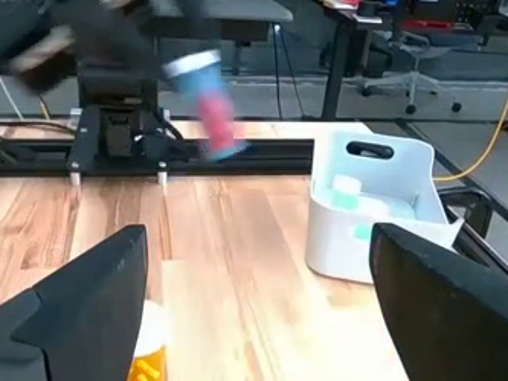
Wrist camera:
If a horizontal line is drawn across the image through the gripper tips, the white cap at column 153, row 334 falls below it.
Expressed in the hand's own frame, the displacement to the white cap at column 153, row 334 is 5.4 centimetres left, 16.3 centimetres down and 16.4 centimetres forward.
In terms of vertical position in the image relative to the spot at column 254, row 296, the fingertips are further up.
